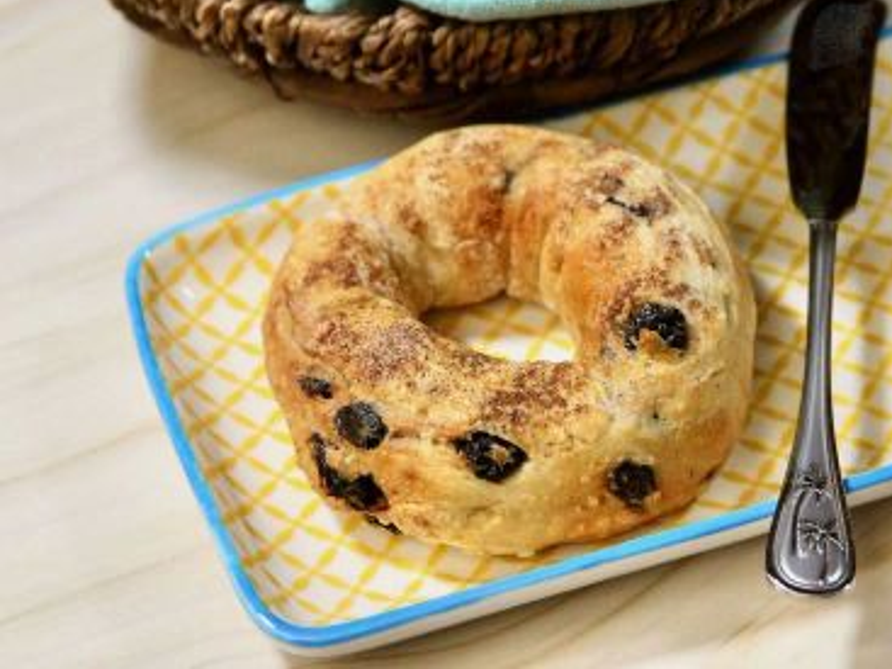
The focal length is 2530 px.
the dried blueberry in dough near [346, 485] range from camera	530 mm
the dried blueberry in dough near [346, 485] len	20 mm
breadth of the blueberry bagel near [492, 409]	103 mm
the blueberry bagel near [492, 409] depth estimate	523 mm
